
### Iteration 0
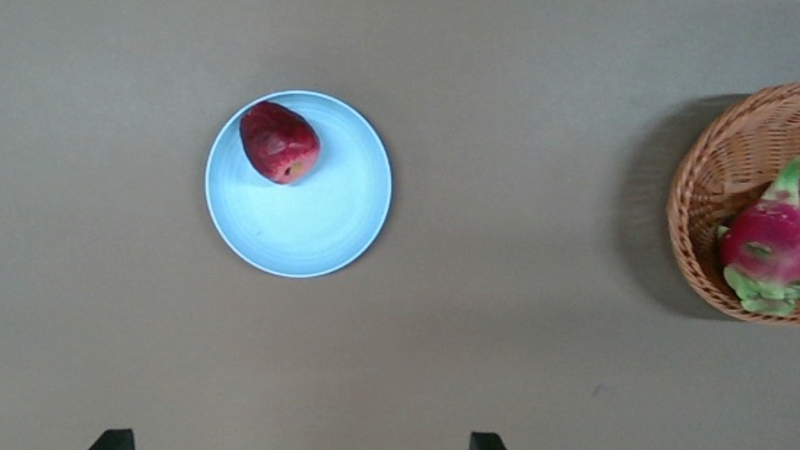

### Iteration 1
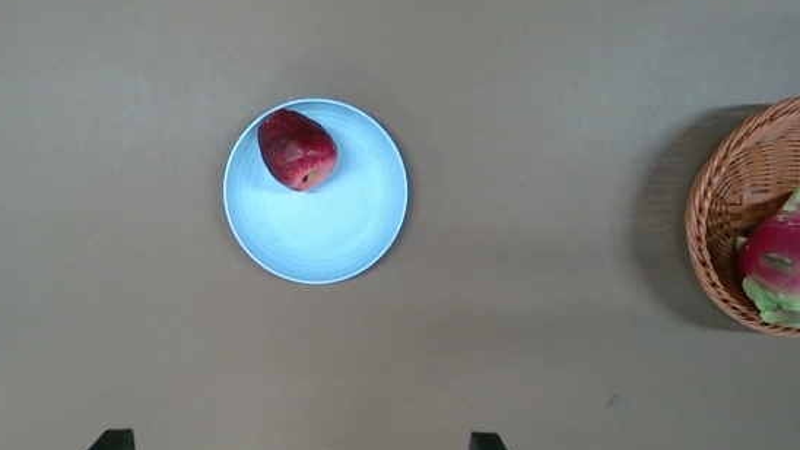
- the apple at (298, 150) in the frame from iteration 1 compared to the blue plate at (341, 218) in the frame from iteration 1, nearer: The apple
